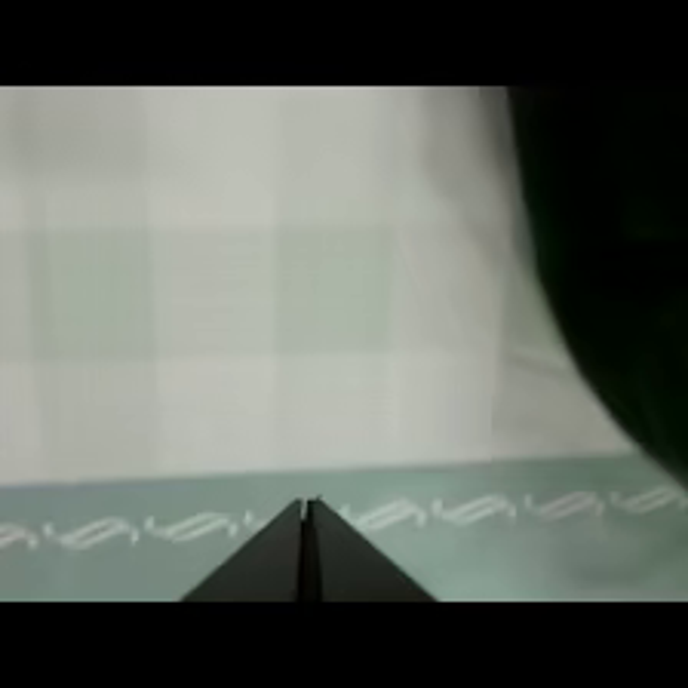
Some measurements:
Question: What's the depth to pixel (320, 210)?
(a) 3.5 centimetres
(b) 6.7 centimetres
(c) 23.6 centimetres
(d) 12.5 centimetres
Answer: (c)

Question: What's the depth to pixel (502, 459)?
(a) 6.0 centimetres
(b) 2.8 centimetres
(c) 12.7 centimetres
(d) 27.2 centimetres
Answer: (d)

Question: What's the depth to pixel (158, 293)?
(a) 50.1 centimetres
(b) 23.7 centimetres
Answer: (b)

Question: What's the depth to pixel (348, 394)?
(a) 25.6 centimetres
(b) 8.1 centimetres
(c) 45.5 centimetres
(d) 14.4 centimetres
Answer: (a)

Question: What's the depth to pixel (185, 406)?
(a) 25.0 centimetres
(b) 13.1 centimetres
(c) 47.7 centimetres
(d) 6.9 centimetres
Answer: (a)

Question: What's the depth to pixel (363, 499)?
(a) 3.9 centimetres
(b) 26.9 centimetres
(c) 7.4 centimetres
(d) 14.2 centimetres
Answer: (b)

